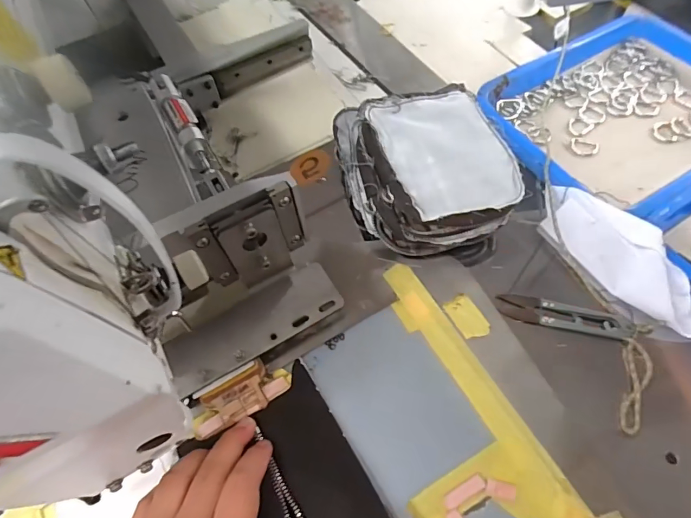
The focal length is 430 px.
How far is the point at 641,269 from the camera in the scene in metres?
0.36

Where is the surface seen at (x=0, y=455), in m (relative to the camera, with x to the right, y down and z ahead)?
(-0.113, 0.064, 0.139)

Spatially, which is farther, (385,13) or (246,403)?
(385,13)

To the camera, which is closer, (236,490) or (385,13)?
(236,490)

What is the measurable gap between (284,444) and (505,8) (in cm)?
62.0

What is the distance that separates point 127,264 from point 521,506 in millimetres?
299

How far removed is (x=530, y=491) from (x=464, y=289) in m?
0.16

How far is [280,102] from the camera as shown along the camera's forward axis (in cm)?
49.8

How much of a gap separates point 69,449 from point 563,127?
0.52 metres

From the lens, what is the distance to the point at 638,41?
53.3 cm

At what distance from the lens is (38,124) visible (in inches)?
6.52

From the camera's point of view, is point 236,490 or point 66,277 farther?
point 236,490

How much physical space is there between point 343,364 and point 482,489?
0.439 feet

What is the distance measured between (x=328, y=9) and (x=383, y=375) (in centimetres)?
52.8

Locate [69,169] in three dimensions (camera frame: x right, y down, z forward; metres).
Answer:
(-0.080, -0.026, 0.124)

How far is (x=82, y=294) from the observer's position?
15.7cm

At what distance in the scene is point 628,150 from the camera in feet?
1.52

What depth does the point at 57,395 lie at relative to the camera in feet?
0.44

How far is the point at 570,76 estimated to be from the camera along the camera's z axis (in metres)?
0.52

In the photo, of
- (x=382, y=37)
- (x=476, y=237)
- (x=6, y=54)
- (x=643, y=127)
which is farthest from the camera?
(x=382, y=37)

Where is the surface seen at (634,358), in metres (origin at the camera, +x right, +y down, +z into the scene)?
(0.228, 0.079, 0.336)

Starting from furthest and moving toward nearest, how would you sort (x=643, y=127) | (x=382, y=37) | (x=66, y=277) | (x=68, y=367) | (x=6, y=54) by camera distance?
(x=382, y=37), (x=643, y=127), (x=6, y=54), (x=66, y=277), (x=68, y=367)

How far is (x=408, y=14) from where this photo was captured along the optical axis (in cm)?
60.3
